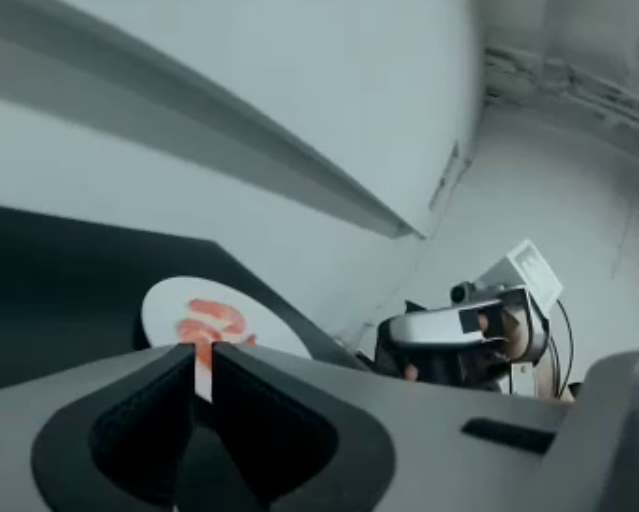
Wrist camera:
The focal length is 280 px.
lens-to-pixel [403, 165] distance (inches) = 46.4
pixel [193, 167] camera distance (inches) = 20.8
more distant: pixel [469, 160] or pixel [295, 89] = pixel [469, 160]
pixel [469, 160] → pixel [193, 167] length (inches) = 115.0
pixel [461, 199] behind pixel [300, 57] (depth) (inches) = 93.4
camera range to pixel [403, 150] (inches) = 43.3
